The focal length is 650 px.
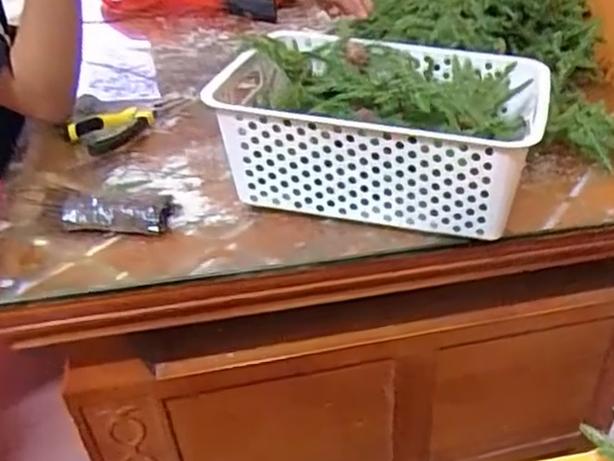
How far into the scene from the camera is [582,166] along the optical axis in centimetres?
74.0

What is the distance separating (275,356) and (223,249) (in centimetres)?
14.5

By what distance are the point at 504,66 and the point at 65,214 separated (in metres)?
0.464

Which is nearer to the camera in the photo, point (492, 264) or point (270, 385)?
point (492, 264)

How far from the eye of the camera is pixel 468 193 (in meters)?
0.586

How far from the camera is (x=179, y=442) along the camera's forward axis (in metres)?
0.756

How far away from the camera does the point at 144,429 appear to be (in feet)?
2.433

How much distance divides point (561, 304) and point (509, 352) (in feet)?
0.292

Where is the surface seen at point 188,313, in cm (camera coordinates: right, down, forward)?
(-10.6, 8.0, 63.6)

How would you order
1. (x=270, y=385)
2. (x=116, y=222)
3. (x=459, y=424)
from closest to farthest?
(x=116, y=222), (x=270, y=385), (x=459, y=424)

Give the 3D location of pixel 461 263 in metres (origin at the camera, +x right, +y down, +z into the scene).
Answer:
(0.158, 0.034, 0.645)

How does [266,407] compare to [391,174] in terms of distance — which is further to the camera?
[266,407]

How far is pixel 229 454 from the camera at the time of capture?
0.779 m

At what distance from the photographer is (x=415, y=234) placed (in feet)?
2.089

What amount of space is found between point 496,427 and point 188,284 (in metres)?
0.463

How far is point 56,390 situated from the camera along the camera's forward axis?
1373mm

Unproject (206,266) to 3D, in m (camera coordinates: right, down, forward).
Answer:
(-0.086, 0.035, 0.615)

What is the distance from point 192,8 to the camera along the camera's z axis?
1.241 m

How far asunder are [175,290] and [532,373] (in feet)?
1.506

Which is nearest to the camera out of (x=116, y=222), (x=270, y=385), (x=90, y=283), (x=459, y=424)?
(x=90, y=283)

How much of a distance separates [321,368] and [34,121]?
17.56 inches

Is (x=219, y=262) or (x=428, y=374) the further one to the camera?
(x=428, y=374)

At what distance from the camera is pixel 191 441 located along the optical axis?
760mm
